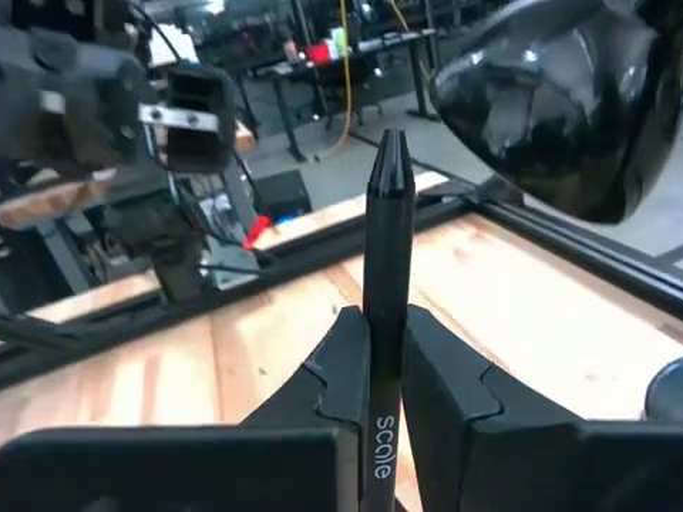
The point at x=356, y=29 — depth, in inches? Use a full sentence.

From the viewpoint of this photo, the point at x=356, y=29 is 157.1 in away.

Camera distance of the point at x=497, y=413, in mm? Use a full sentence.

In this image, the depth of the point at x=497, y=413 is roughly 62 mm.

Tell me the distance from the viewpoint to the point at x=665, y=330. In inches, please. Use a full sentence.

Relative to the camera, the point at x=665, y=330 sits at a depth of 13.4 in.

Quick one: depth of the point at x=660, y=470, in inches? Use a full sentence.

The distance from the camera to the point at x=660, y=470 is 1.4 in.

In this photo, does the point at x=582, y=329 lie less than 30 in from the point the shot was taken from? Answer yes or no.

Yes

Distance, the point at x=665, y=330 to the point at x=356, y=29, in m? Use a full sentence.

The estimated distance from the point at x=356, y=29 to the point at x=665, y=330 is 4.175 m.

